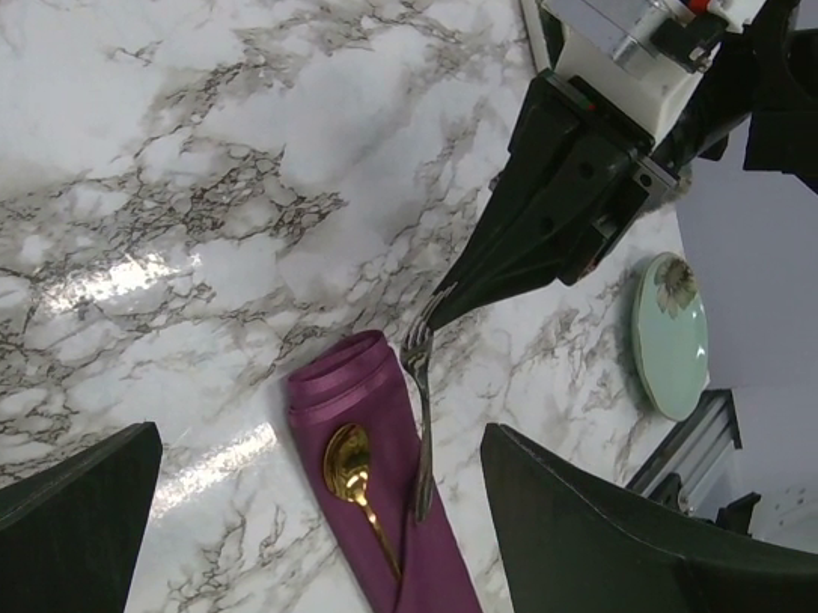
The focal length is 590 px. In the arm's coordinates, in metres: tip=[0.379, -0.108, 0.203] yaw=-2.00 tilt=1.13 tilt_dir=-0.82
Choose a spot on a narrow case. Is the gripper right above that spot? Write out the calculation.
Narrow case: at (419, 589)
Going straight down, the gripper lands at: (95, 433)
Error right in the picture ≈ 0.216 m
Error up in the picture ≈ -0.108 m
Picture right, in the arm's axes = (cos(yaw), sin(yaw)) = (cos(-2.00), sin(-2.00)) = (-0.416, -0.909)
Picture up, in the arm's axes = (-sin(yaw), cos(yaw)) = (0.909, -0.416)
Move = error right × picture right + error up × picture up = 0.216 × (-0.416, -0.909) + (-0.108) × (0.909, -0.416) = (-0.188, -0.151) m
Goal = tip + move = (0.379, -0.108) + (-0.188, -0.151) = (0.191, -0.259) m
Length of the move = √((-0.188)² + (-0.151)²) = 0.241 m
Lined up (within 0.02 m)? 0.241 ≥ 0.02, so no
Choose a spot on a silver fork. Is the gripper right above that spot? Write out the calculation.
Silver fork: at (425, 437)
Going straight down, the gripper lands at: (95, 433)
Error right in the picture ≈ 0.211 m
Error up in the picture ≈ -0.004 m
Picture right, in the arm's axes = (cos(yaw), sin(yaw)) = (cos(-2.00), sin(-2.00)) = (-0.416, -0.909)
Picture up, in the arm's axes = (-sin(yaw), cos(yaw)) = (0.909, -0.416)
Move = error right × picture right + error up × picture up = 0.211 × (-0.416, -0.909) + (-0.004) × (0.909, -0.416) = (-0.091, -0.190) m
Goal = tip + move = (0.379, -0.108) + (-0.091, -0.190) = (0.288, -0.298) m
Length of the move = √((-0.091)² + (-0.190)²) = 0.211 m
Lined up (within 0.02 m)? 0.211 ≥ 0.02, so no
